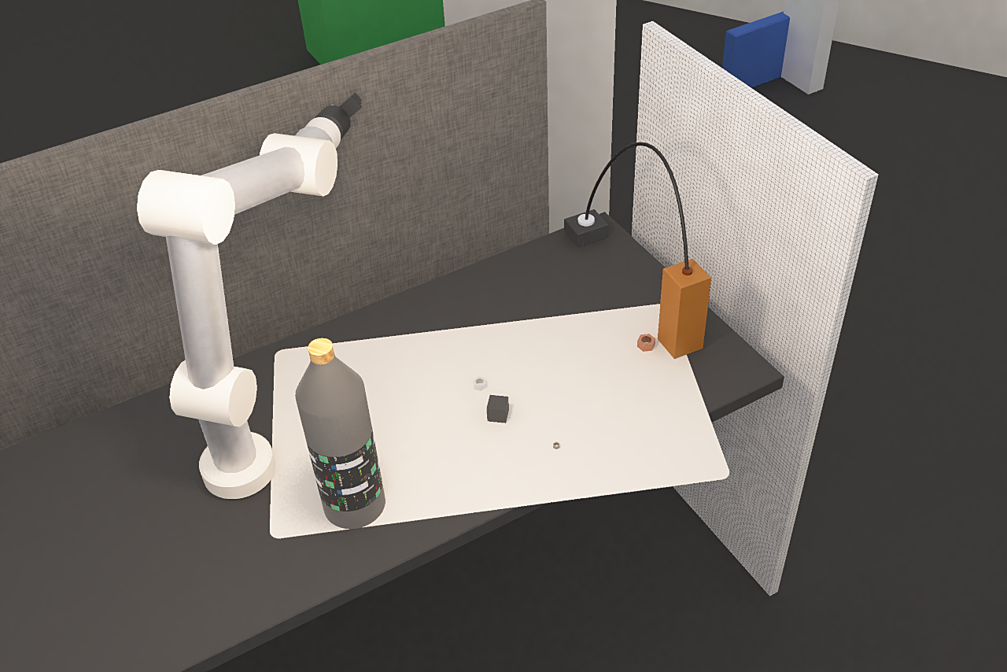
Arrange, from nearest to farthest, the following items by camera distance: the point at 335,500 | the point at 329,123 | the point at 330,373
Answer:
the point at 330,373
the point at 335,500
the point at 329,123

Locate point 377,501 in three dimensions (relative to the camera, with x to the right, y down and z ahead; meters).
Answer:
(-0.175, 0.229, 1.496)

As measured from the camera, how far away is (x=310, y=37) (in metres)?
3.730

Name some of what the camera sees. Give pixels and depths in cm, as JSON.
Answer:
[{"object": "block", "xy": [497, 408], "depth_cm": 161.7}]

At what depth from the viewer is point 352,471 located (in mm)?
1422

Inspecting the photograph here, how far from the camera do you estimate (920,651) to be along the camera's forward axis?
2057mm

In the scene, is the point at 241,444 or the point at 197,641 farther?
the point at 241,444

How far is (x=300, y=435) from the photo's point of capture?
1.632 metres

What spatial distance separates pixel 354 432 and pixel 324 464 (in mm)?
70

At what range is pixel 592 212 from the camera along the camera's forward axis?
1949 mm

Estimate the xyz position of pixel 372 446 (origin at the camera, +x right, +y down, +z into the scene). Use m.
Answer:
(-0.174, 0.147, 1.435)

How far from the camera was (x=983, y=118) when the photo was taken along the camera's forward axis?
3.350 m

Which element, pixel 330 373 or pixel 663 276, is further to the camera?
pixel 663 276

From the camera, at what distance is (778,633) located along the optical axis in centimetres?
209.5

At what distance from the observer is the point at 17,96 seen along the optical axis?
12.066 ft

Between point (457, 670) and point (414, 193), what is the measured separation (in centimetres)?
90.9

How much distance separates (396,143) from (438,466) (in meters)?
0.656

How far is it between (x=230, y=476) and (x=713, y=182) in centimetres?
89.8
